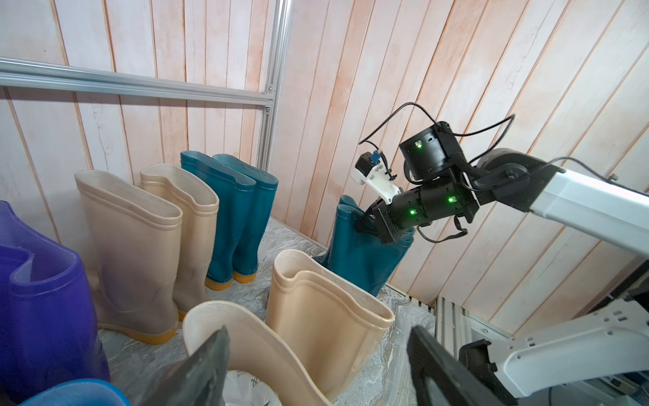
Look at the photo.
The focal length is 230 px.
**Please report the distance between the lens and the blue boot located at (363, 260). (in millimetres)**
The camera is separated from the blue boot located at (363, 260) by 461 mm.

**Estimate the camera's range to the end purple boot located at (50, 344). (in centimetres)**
The camera sees the end purple boot located at (50, 344) at a depth of 22.0 cm.

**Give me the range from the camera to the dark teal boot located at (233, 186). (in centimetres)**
The dark teal boot located at (233, 186) lies at roughly 42.3 cm from the camera.

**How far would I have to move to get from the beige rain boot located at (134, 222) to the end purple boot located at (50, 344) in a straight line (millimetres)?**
Measured point to point, the beige rain boot located at (134, 222) and the end purple boot located at (50, 344) are 136 mm apart.

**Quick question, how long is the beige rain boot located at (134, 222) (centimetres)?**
In real life, the beige rain boot located at (134, 222) is about 26.9 cm long.

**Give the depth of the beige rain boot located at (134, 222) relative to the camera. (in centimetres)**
Along the camera's viewing axis, the beige rain boot located at (134, 222) is 30.4 cm out.

